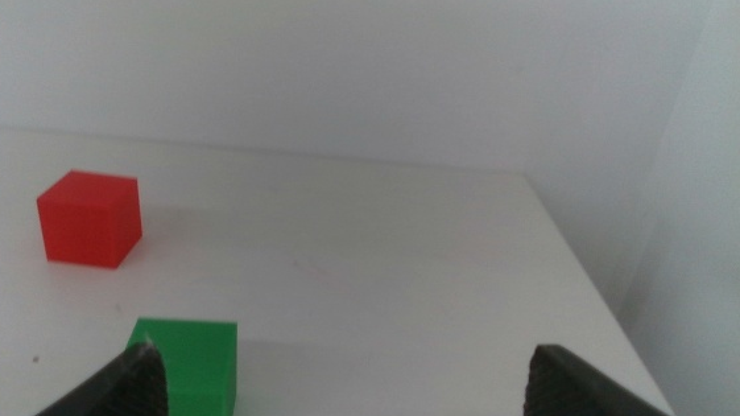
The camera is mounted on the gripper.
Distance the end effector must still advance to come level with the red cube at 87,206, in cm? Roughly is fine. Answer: 28
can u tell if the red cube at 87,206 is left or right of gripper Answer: left
